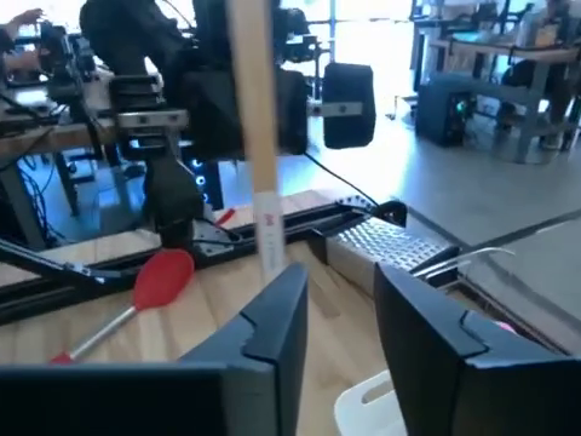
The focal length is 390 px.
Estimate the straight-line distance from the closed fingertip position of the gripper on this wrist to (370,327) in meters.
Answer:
0.458

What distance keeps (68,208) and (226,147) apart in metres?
2.573

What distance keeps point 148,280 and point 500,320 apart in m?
0.509

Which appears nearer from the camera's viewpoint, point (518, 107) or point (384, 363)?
point (384, 363)

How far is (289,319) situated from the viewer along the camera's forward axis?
7.2 cm

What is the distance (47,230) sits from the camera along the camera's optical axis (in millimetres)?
1590

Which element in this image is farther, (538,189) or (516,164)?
(516,164)

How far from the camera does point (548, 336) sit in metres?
0.482

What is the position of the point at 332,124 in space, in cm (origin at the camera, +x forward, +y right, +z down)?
(30.2, 3.2, -7.2)

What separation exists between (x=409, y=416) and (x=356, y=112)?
0.248 m

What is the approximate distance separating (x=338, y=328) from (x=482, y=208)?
232.6cm

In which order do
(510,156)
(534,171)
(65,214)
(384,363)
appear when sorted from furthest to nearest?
(510,156) > (534,171) > (65,214) > (384,363)

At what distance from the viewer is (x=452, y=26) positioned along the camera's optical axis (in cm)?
365.9

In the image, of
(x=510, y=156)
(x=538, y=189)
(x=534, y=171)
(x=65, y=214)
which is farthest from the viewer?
(x=510, y=156)

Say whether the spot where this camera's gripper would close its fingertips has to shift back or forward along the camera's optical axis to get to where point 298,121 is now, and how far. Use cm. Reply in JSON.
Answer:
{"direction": "forward", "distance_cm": 15.6}

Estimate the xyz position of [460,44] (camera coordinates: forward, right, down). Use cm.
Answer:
(332.6, 148.4, -151.5)

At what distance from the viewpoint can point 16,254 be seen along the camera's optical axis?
0.548 m

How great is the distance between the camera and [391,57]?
4600mm

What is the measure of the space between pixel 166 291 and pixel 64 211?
220.6 centimetres

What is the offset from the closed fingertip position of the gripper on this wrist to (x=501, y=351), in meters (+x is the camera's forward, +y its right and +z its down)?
(-0.049, 0.016, 0.003)

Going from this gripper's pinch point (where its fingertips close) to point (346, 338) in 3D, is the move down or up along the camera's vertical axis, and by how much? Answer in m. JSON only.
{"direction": "down", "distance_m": 0.143}

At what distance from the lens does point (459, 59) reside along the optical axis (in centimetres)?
353.5

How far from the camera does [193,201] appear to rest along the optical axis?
0.624m

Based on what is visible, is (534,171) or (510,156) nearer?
(534,171)

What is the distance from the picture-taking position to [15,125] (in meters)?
1.442

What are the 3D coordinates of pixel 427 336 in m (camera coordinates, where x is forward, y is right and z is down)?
(0.069, 0.025, 0.021)

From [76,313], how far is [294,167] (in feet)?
8.867
